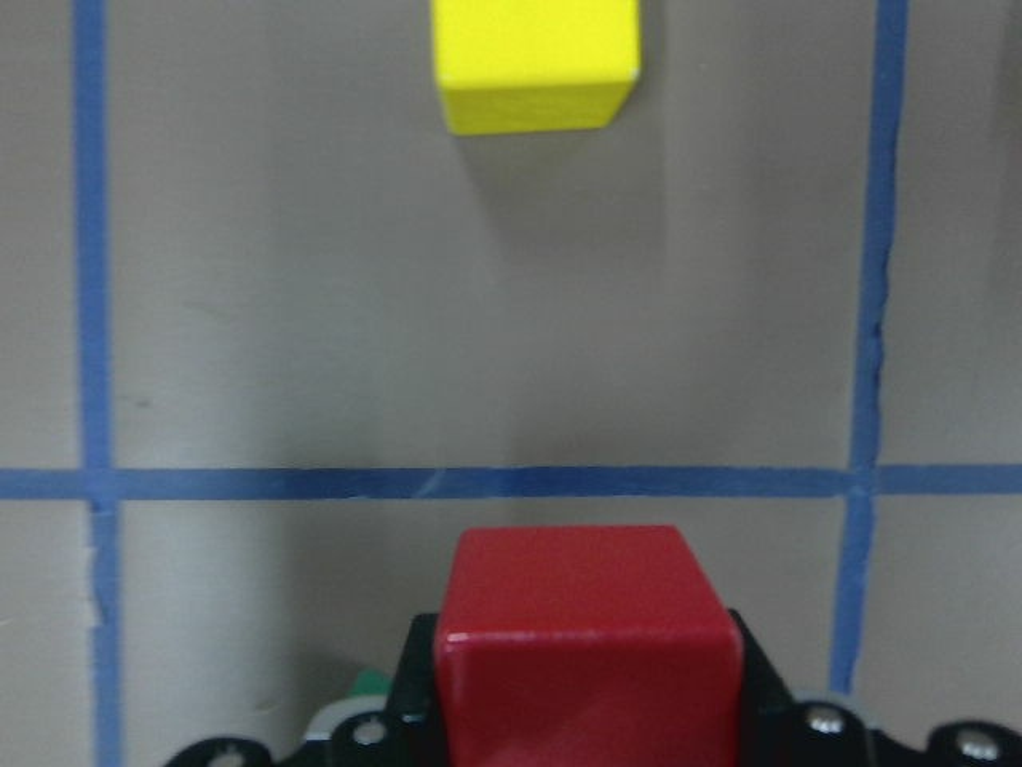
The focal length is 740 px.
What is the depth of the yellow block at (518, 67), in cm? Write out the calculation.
Physical size ~ 4.9 cm
Edges: (435, 67), (639, 67)
Size in the image = 639 - 435 = 204 px
Depth = focal length * physical size / size in the image = 740 * 4.9 / 204 = 17.8 cm
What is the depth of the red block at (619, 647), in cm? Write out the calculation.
Physical size ~ 5.1 cm
Edges: (435, 647), (740, 647)
Size in the image = 740 - 435 = 305 px
Depth = focal length * physical size / size in the image = 740 * 5.1 / 305 = 12.4 cm
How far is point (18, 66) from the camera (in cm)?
22.2
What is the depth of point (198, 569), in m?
0.237
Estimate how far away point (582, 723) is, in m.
0.125
